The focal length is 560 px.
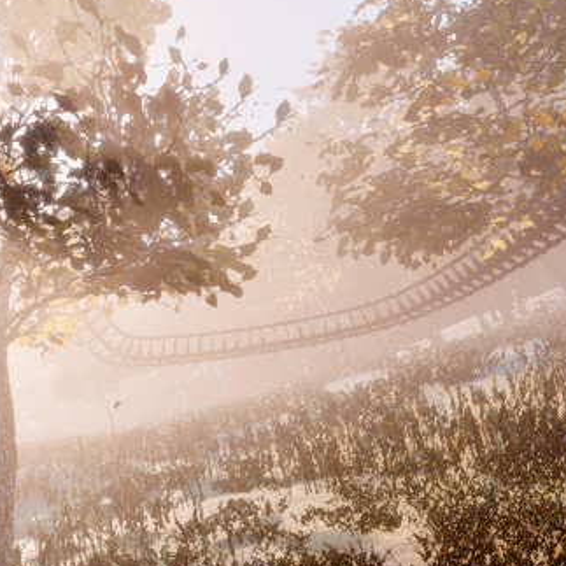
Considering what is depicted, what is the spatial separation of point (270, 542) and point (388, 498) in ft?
9.57

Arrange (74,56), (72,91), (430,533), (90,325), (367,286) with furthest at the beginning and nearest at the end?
(367,286) → (90,325) → (74,56) → (430,533) → (72,91)

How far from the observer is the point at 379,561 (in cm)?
835

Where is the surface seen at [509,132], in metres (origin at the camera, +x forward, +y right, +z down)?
(20.54, 6.98, -4.60)

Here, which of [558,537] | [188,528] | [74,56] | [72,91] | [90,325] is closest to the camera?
[558,537]

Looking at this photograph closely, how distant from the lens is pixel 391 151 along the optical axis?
82.9 ft

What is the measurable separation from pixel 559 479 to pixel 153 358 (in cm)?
2729

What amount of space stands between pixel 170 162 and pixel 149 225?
1906 mm

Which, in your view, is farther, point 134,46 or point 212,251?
point 212,251

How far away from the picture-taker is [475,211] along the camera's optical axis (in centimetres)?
2257

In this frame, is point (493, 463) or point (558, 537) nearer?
point (558, 537)

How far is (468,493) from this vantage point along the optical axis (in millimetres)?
12080

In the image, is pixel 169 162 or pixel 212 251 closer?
pixel 169 162

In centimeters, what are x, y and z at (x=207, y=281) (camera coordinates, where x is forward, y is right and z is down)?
(1488, -208, 2)

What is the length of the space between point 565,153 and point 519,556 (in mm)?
17746

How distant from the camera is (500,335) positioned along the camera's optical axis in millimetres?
49427

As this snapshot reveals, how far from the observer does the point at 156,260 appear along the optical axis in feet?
40.2

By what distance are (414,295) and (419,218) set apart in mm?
47261

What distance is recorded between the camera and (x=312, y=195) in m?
60.0

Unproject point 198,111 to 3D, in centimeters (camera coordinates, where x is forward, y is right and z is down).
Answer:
(1043, -159, -298)

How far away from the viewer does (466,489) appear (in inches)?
474

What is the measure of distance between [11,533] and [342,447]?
12.5m

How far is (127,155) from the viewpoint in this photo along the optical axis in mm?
9222
